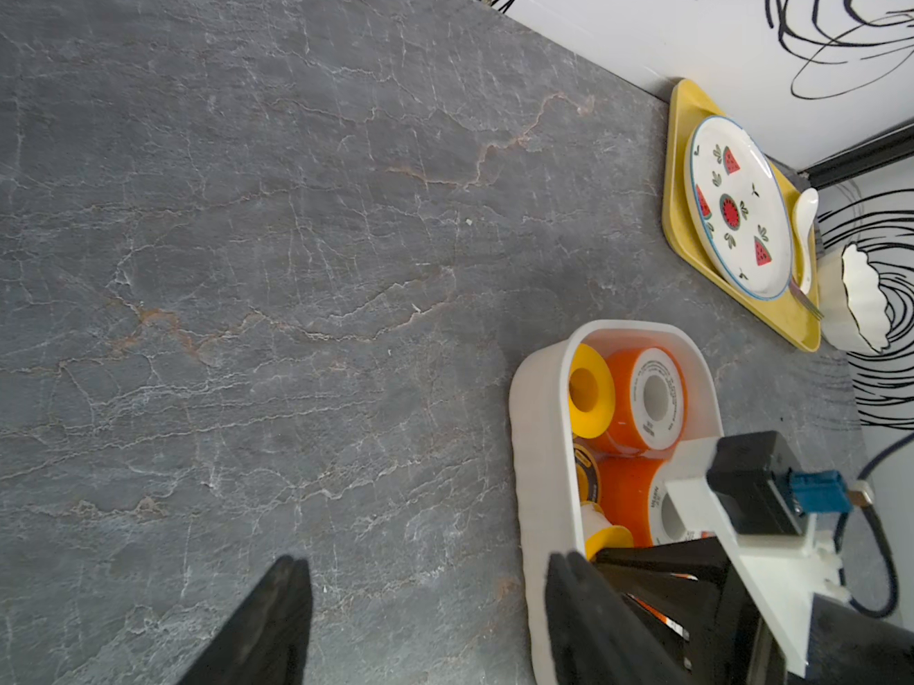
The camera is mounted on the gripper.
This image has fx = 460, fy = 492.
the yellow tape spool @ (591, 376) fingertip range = 25 centimeters
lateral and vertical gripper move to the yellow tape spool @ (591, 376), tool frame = 11 centimeters right, 9 centimeters down
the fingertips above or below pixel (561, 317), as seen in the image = below
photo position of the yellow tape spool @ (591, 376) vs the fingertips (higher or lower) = higher
